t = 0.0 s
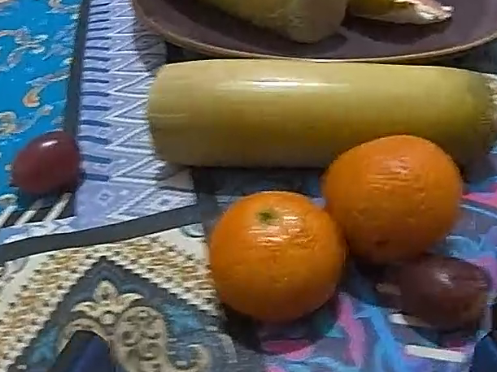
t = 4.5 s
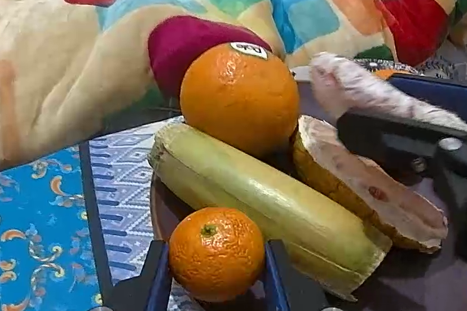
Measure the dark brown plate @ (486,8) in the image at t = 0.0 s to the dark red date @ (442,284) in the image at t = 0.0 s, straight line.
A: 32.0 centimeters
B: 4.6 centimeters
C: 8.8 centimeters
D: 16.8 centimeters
D
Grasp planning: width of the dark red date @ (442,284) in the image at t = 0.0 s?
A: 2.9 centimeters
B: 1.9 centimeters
B
